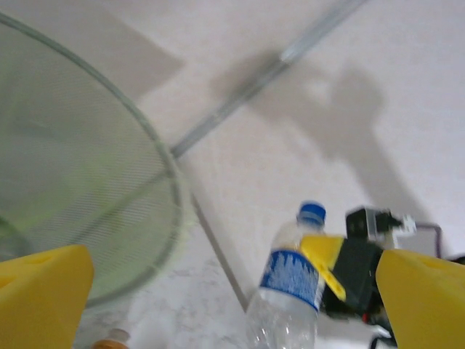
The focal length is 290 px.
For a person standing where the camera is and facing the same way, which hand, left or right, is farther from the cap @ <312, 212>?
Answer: left
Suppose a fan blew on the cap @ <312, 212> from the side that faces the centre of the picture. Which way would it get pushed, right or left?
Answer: right
